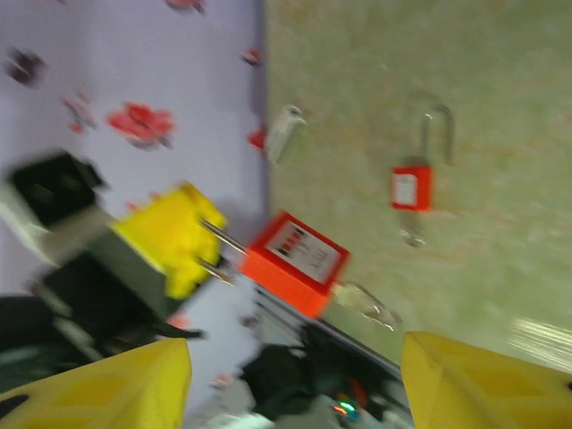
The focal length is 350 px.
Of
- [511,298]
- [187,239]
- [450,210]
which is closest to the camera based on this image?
[187,239]

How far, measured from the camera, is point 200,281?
210 millimetres

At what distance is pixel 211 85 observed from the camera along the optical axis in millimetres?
715

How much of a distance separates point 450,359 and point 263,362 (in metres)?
0.426

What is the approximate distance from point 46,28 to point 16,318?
0.565 meters

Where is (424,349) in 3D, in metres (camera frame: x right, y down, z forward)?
(0.031, 0.030, 0.079)

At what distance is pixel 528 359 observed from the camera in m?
0.290

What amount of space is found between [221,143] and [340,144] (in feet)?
1.088

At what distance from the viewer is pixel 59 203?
0.691ft

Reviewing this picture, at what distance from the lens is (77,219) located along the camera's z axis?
0.217m

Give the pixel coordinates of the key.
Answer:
(361,304)

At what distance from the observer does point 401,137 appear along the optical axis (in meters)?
0.390

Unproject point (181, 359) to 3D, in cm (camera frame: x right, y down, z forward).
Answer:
(-2.7, 3.7, 8.9)

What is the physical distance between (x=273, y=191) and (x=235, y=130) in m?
0.175

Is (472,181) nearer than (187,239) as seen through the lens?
No

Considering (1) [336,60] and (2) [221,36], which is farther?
(2) [221,36]

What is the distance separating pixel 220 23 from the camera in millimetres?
712

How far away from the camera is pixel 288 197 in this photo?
634mm
